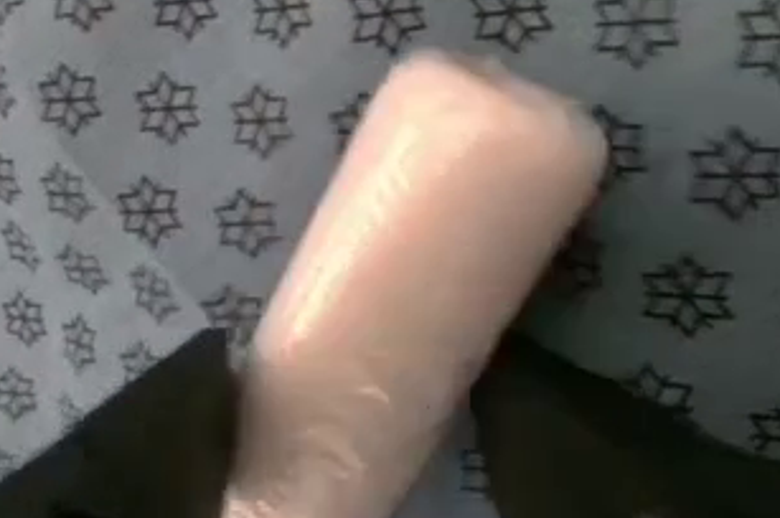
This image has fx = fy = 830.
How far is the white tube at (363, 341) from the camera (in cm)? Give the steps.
Physical span ~ 2.3 cm
Edge pixels: (277, 288), (460, 402)
Span in the image = sqrt((460 - 277)**2 + (402 - 288)**2) = 216 px
Distance from the camera = focal length * physical span / span in the image = 830 * 2.3 / 216 = 8.8 cm
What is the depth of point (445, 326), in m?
0.08
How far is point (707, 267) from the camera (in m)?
0.09
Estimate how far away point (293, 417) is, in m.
0.09
